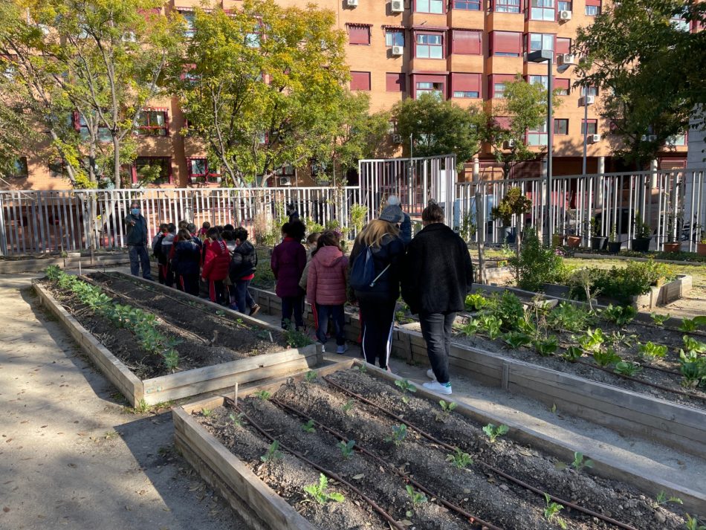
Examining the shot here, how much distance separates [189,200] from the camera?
18297 mm

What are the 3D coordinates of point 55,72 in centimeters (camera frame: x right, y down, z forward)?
(-1134, -734, 2027)

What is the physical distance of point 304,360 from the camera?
19.6ft

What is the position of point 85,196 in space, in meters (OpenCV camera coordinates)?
(-8.56, -2.19, 17.05)

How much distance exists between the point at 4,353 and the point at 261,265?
198 inches

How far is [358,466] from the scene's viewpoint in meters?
3.64

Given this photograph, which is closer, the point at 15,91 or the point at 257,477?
the point at 257,477

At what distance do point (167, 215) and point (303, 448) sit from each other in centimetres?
1619

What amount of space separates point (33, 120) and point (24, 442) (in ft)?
82.8

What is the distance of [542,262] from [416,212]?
9.63 metres

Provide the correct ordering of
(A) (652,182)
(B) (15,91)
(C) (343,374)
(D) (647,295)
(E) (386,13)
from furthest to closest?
1. (E) (386,13)
2. (B) (15,91)
3. (A) (652,182)
4. (D) (647,295)
5. (C) (343,374)

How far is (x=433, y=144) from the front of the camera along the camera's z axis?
3347cm

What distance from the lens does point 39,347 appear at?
735 centimetres

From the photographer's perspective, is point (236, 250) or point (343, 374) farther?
point (236, 250)

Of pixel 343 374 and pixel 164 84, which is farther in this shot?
pixel 164 84

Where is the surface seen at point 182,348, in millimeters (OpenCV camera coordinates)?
(-1980, 966, 6172)

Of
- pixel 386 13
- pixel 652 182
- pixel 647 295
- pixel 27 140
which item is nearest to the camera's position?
pixel 647 295

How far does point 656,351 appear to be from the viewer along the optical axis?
17.2 ft

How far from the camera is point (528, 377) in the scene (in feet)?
17.0

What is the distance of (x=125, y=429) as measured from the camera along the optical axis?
476 cm

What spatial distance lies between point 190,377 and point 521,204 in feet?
23.2

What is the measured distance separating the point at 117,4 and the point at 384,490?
66.6 feet

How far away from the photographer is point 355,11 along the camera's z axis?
3531 cm
